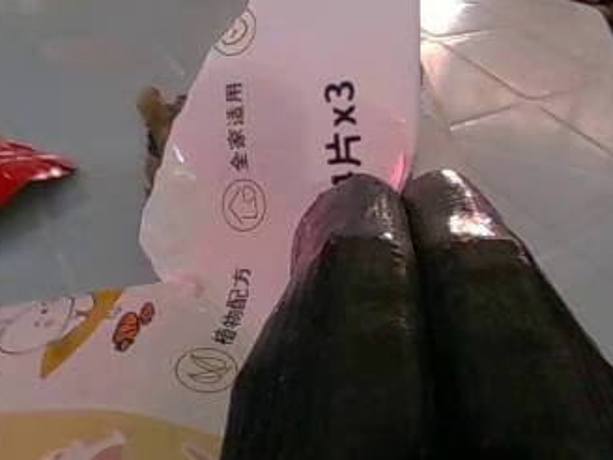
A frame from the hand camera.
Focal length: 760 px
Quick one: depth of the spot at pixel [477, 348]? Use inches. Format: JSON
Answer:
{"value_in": 2.5}
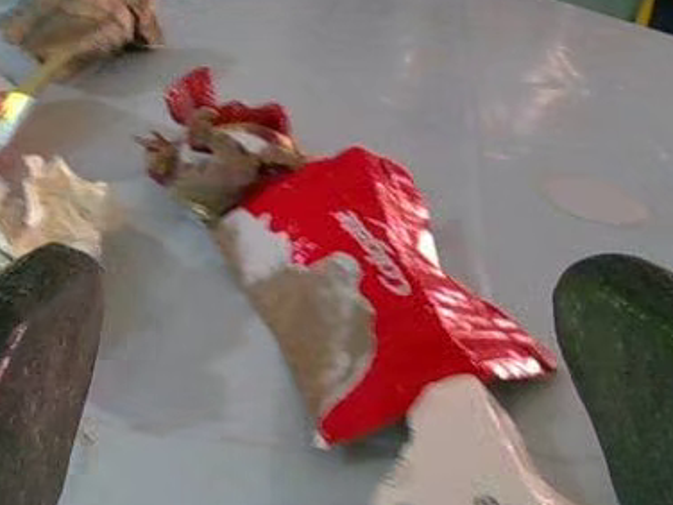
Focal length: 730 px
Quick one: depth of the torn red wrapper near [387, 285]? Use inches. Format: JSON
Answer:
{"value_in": 9.6}
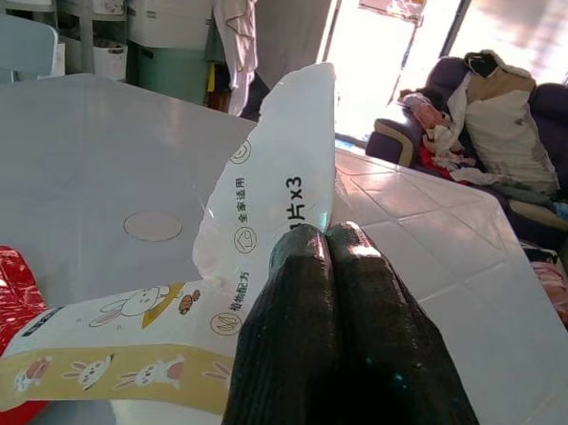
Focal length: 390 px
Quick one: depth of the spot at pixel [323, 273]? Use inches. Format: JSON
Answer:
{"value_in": 2.7}
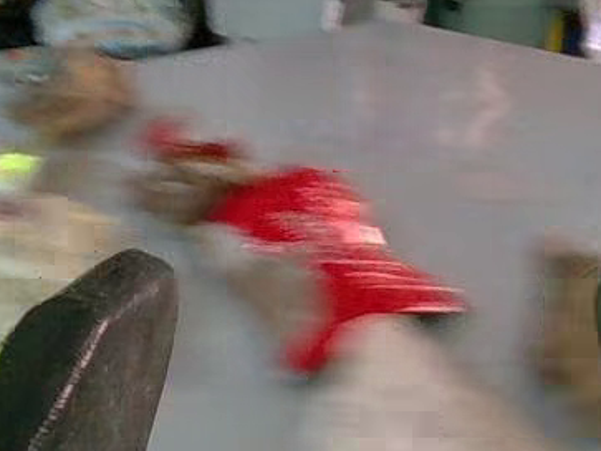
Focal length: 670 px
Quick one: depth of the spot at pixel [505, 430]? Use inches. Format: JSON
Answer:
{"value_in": 8.7}
